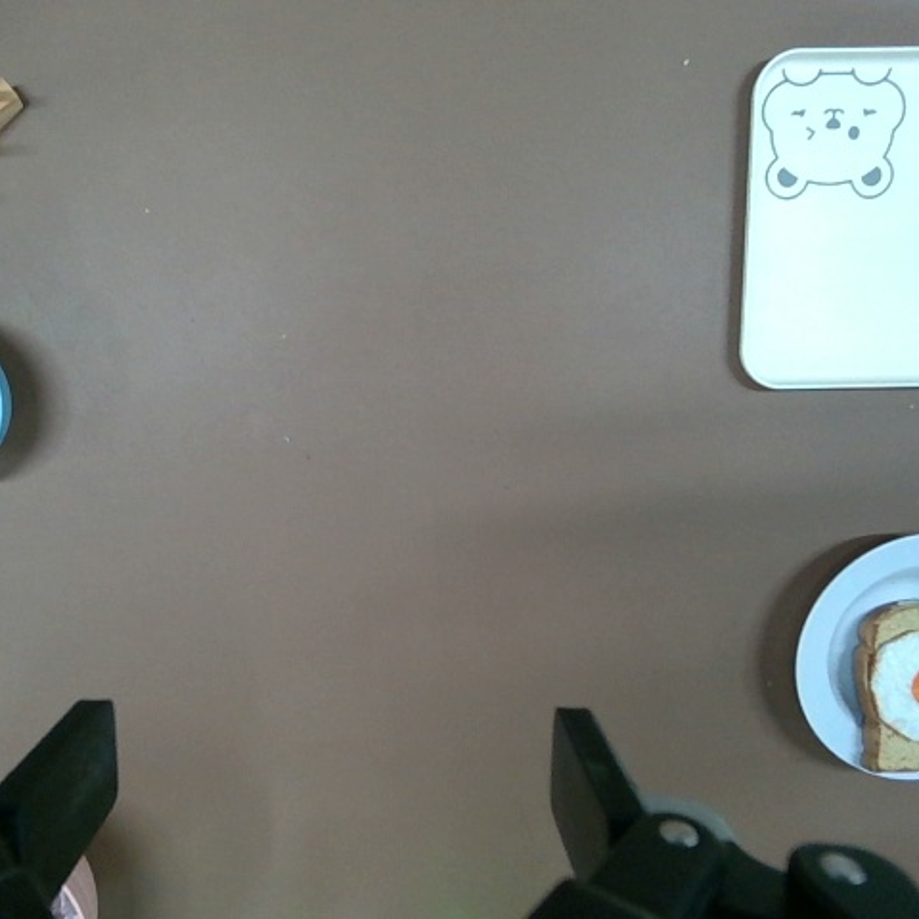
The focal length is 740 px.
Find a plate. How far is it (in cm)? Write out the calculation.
Pixel: (868, 142)
Edges: (864, 48), (864, 385)
Apparent span = 385 - 48 = 337 px
Actual span ~ 26.8 cm
Depth = focal length * actual span / apparent span = 740 * 26.8 / 337 = 58.8 cm
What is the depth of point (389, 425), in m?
0.625
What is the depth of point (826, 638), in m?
0.622
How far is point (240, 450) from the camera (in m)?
0.626
